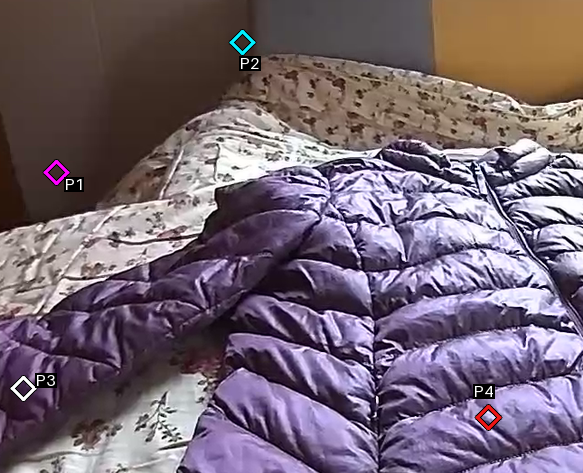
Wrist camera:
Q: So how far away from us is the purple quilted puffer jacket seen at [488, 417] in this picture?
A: roughly 0.24 meters
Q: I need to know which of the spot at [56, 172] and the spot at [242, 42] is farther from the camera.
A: the spot at [56, 172]
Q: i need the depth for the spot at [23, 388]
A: roughly 0.33 meters
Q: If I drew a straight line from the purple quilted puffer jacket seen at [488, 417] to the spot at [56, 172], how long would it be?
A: roughly 1.84 meters
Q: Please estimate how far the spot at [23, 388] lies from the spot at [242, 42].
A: roughly 1.36 meters
